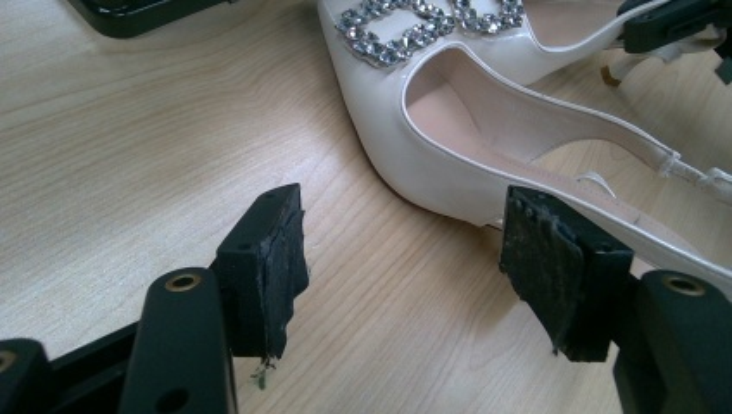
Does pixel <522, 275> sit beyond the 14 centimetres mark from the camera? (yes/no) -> No
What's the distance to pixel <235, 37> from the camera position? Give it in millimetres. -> 196 millimetres
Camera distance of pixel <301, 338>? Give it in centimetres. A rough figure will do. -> 16 centimetres
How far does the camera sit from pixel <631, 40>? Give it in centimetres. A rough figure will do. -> 23 centimetres
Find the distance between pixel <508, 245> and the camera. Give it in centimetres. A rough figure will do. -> 10 centimetres
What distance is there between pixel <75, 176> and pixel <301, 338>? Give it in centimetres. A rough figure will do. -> 11 centimetres
